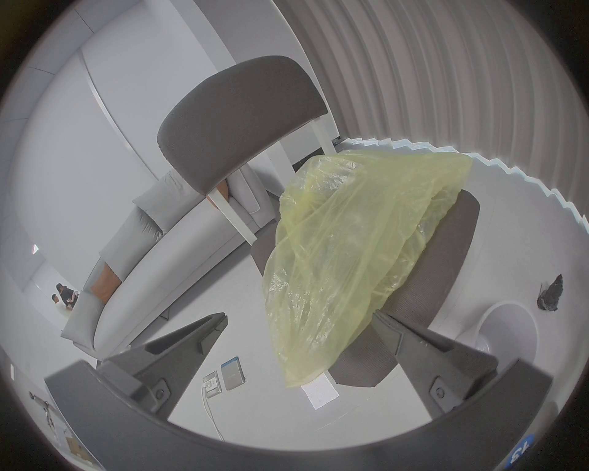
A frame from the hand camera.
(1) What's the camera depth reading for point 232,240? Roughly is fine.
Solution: 0.98 m
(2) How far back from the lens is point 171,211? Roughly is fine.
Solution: 1.08 m
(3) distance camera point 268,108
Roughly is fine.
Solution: 0.29 m
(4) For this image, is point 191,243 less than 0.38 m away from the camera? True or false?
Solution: False
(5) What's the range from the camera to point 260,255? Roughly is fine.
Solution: 0.35 m
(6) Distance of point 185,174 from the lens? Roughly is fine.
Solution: 0.27 m
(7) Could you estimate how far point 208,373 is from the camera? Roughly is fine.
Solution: 0.60 m
